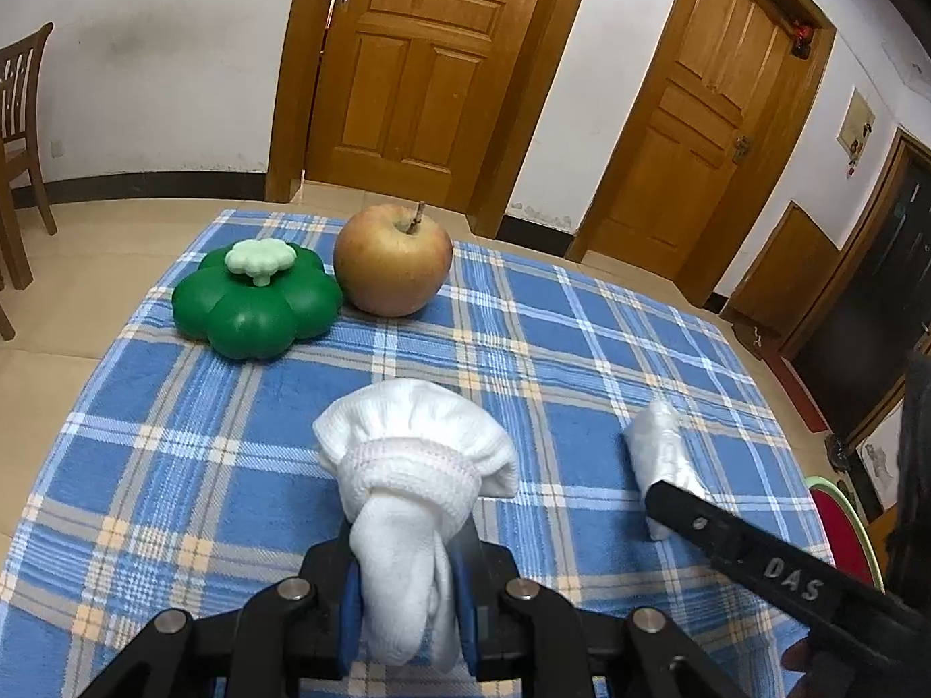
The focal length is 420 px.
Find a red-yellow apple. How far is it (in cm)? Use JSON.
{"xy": [394, 259], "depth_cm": 21.1}
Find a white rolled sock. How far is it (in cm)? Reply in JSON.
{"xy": [416, 478], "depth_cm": 9.6}
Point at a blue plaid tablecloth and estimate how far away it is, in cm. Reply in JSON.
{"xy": [554, 336], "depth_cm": 27.8}
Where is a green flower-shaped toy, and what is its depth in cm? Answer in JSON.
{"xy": [258, 299], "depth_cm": 19.4}
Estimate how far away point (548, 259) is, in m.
1.676
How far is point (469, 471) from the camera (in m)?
0.103
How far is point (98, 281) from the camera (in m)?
1.008
